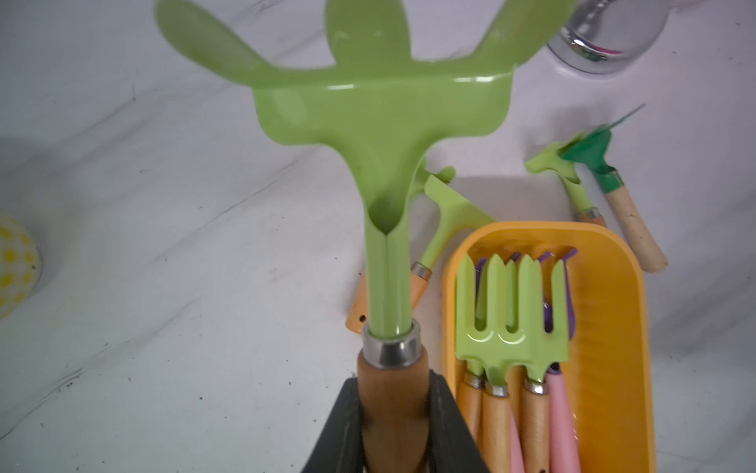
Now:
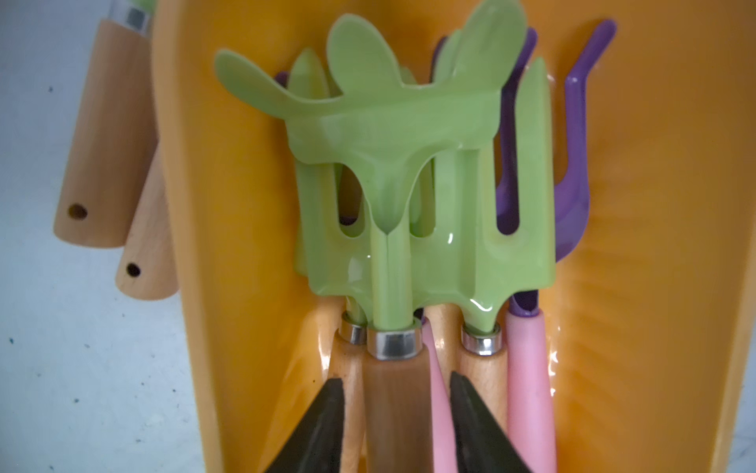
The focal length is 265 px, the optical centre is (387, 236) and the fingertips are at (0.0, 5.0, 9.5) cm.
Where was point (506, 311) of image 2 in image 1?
[547, 372]
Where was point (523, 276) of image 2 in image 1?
[555, 354]
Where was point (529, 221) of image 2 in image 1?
[557, 326]
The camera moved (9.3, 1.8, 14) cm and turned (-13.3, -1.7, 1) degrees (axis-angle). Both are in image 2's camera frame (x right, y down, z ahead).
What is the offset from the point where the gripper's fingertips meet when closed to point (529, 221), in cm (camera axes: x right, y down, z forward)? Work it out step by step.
In image 1: (557, 326)
Lens distortion: small, but non-square pixels can throw off triangulation
Depth ≈ 9.8 cm
Right of the camera = (x - centre x) * depth / focal length = (529 - 387) * 9.8 / 265 = 5.3 cm
Down from the camera = (y - centre y) * depth / focal length = (221 - 236) * 9.8 / 265 = -0.6 cm
From the fingertips = (right, down, depth) - fingertips = (5.3, -0.6, 9.8) - (0.0, 5.0, 9.5) = (5.3, -5.6, 0.3) cm
Would the fingertips close on that exact spot? no
